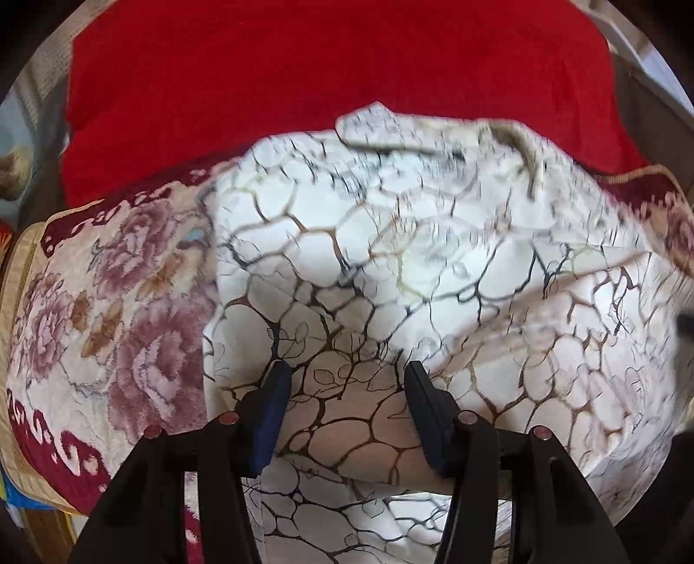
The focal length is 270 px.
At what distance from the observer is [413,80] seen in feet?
0.95

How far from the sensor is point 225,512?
4.0 cm

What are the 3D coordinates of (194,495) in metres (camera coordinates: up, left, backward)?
(-0.127, 0.098, -0.114)

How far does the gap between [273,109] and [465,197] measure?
0.964 ft

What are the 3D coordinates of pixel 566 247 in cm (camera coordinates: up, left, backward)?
(4.1, -17.9, -15.8)

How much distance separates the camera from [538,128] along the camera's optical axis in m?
0.30

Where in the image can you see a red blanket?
[325,65]

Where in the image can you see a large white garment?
[390, 269]

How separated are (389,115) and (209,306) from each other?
0.27 meters

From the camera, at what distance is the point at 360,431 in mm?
100

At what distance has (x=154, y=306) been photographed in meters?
0.18

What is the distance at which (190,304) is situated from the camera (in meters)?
0.18

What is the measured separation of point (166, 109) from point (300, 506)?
0.52 m

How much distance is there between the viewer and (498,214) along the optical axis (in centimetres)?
18.6

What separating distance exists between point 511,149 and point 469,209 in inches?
5.51

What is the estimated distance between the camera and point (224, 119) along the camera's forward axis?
11.71 inches

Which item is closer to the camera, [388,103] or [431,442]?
[431,442]

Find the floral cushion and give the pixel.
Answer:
[108,313]

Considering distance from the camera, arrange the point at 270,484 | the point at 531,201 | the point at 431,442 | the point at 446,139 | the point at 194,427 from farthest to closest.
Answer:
the point at 446,139 > the point at 531,201 > the point at 194,427 > the point at 270,484 > the point at 431,442

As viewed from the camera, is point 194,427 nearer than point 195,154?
Yes
